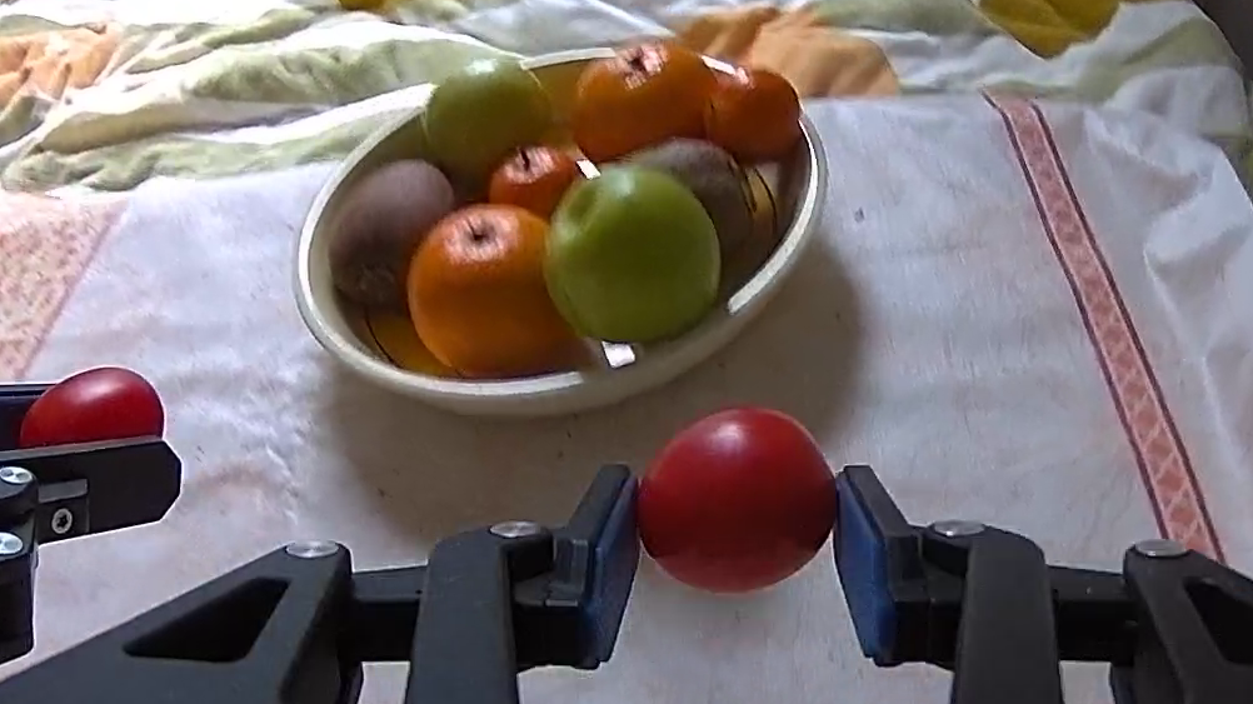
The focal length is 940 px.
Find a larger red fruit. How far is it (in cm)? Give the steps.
Position in the image: (739, 494)
Edges: (652, 554), (819, 452)
Apparent size = √((819 − 652)² + (554 − 452)²) = 196 px
Real size ≈ 2.9 cm
Distance = focal length × real size / apparent size = 940 × 2.9 / 196 = 13.9 cm
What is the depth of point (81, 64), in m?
0.952
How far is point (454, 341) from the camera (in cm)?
28.6
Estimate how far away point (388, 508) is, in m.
0.276
